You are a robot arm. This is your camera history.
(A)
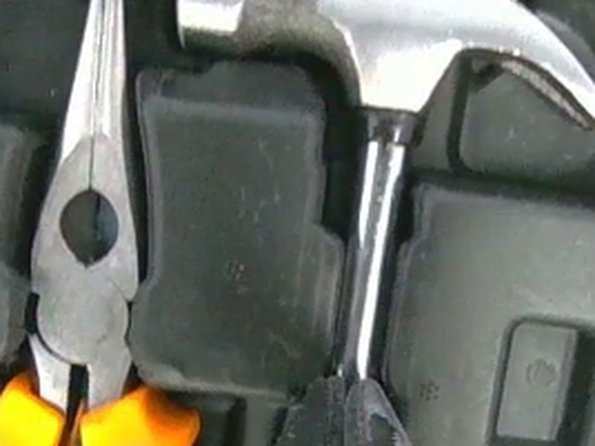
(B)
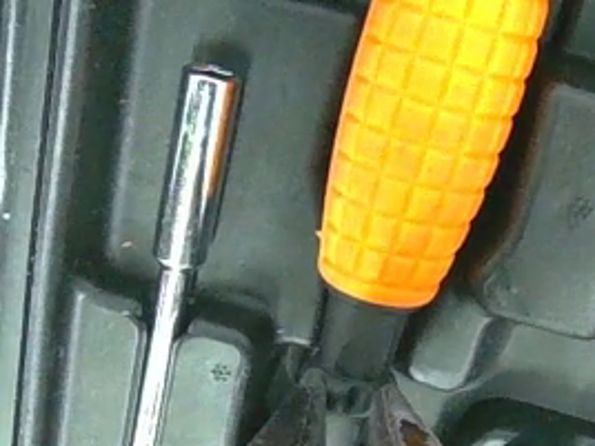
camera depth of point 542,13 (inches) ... 5.0
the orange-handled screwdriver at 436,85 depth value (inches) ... 5.0
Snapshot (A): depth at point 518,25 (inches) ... 5.4
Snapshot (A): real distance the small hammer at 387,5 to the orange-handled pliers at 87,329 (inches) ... 2.8
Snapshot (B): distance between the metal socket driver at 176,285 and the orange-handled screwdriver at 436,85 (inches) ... 2.3
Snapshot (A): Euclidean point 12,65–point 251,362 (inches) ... 2.6
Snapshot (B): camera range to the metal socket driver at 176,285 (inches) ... 6.1
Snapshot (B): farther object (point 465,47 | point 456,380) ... point 456,380
